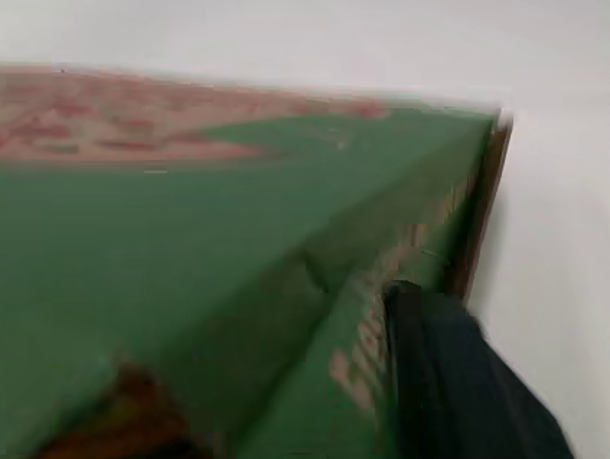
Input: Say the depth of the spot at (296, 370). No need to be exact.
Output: approximately 7 centimetres
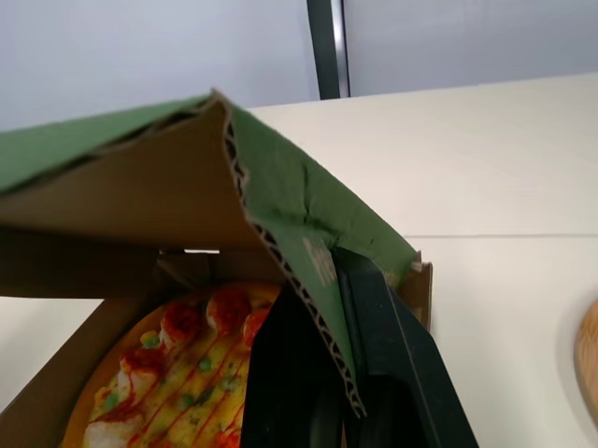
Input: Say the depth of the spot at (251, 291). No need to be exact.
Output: approximately 27 centimetres
